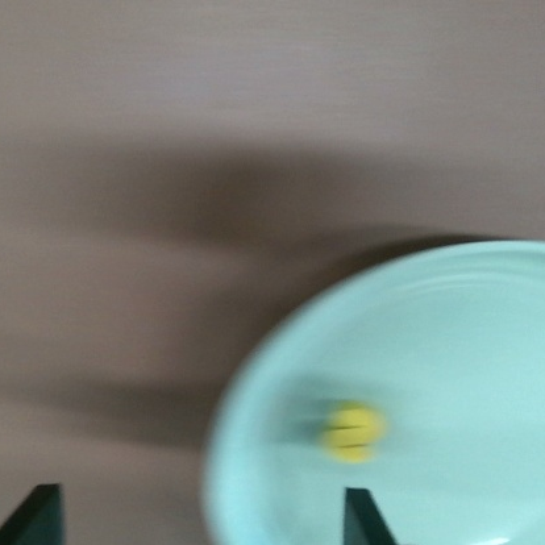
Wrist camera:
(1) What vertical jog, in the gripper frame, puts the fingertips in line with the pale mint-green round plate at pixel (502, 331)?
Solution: Up 51 millimeters
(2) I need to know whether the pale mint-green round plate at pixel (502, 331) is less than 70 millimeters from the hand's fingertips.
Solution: No
